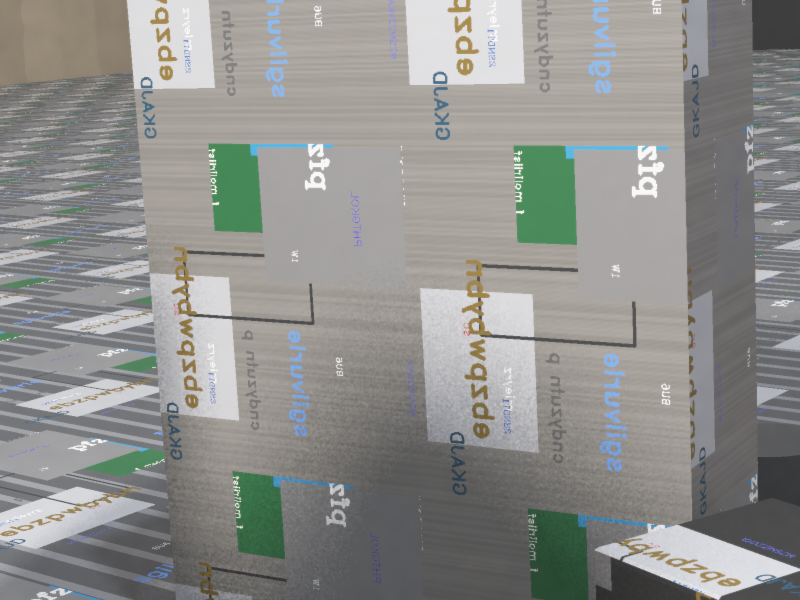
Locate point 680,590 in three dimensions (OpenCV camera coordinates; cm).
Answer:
(7.0, 7.2, 42.0)

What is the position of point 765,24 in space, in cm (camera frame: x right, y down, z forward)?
(89.1, -67.2, 411.6)

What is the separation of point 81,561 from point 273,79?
0.263 meters

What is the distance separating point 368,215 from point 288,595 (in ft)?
0.442

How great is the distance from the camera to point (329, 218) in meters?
0.525

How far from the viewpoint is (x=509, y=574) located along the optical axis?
0.516 metres

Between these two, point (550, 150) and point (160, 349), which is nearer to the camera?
point (550, 150)

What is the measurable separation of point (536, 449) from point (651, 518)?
40 mm

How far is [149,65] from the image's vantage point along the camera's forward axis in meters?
0.549

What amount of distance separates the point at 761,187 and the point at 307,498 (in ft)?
4.038

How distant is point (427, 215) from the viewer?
1.662ft

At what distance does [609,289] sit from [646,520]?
0.068 meters

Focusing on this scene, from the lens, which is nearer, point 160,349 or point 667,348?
point 667,348

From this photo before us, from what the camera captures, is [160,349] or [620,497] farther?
[160,349]

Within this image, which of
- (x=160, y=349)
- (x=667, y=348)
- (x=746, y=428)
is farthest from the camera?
(x=160, y=349)

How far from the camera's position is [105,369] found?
3.429 feet

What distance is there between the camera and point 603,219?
478mm

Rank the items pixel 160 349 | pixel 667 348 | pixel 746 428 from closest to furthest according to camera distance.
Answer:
pixel 667 348, pixel 746 428, pixel 160 349

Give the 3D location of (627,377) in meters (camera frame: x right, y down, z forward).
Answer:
(0.065, 0.022, 0.483)

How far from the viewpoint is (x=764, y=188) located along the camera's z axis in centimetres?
169.3

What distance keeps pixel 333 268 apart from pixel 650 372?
0.108 metres

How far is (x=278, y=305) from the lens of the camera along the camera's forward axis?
0.541 metres

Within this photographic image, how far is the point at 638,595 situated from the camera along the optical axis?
1.427ft
